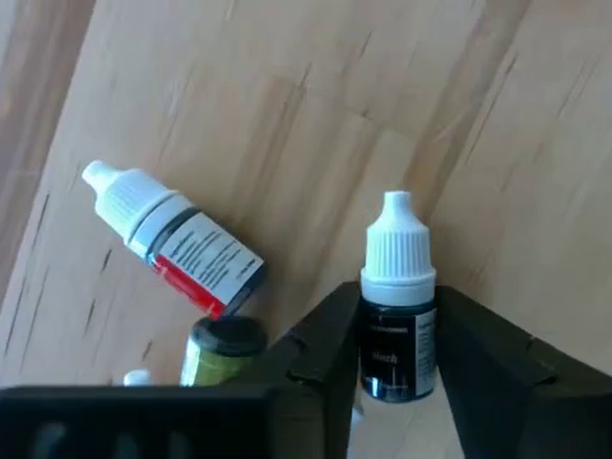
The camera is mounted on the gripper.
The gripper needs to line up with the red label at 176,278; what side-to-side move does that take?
It comes to 5.0 centimetres left.
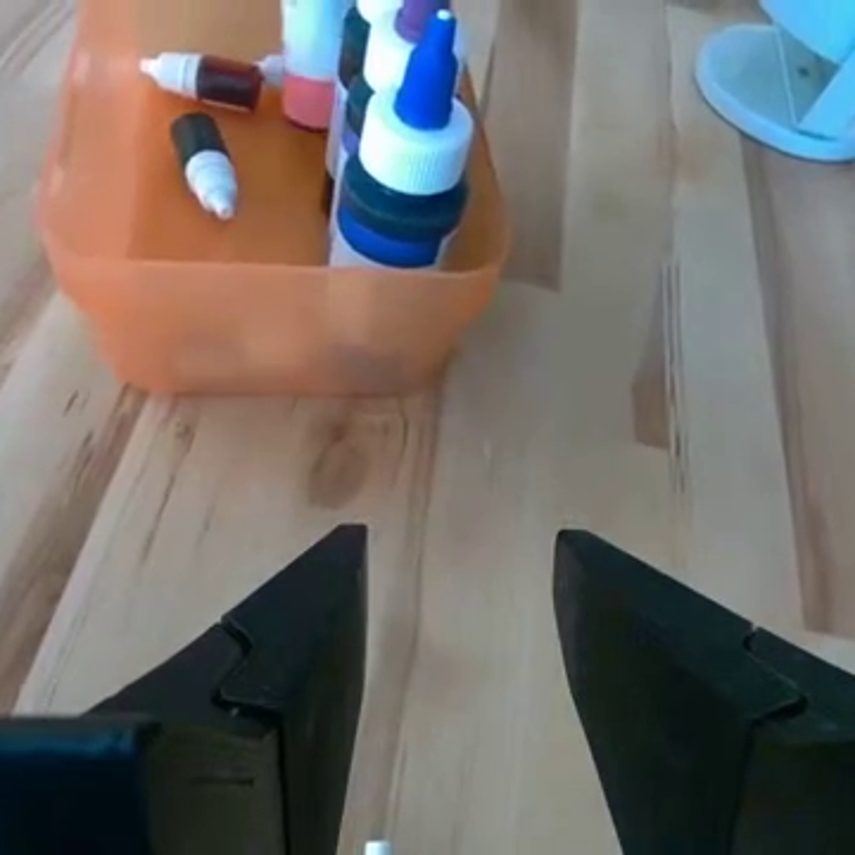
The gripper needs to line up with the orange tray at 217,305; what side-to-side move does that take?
It comes to 6.1 centimetres left.
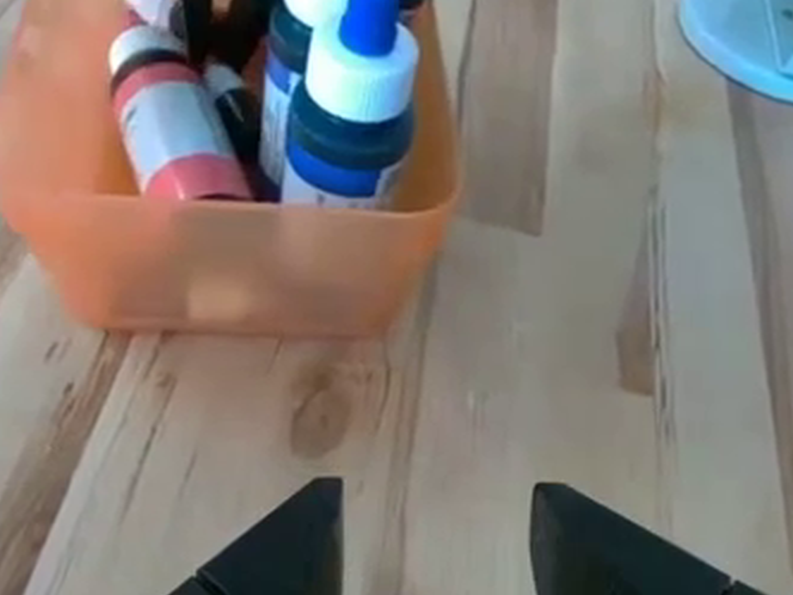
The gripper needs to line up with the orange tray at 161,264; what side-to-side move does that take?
It comes to 7.1 centimetres left.
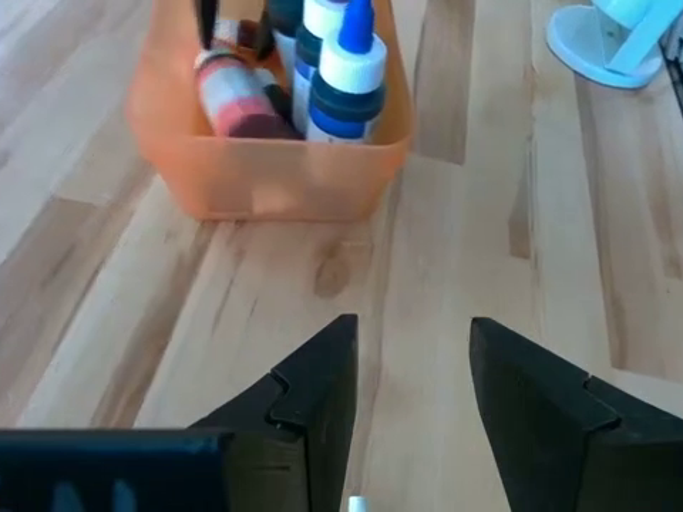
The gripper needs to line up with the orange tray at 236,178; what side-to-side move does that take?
It comes to 7.7 centimetres left.
